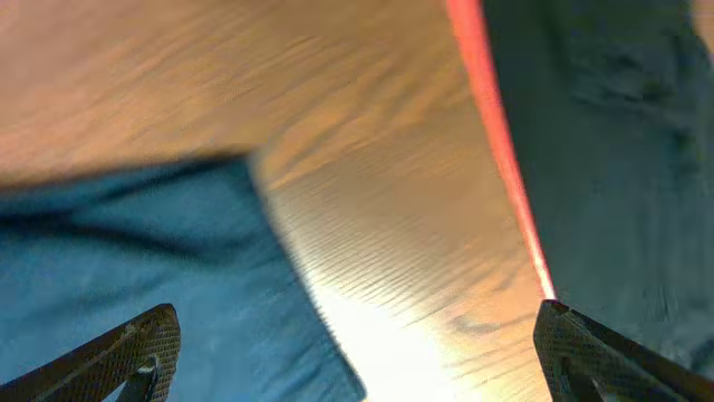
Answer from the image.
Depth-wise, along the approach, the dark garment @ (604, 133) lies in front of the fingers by 24.3 centimetres.
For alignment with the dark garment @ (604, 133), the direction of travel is right.
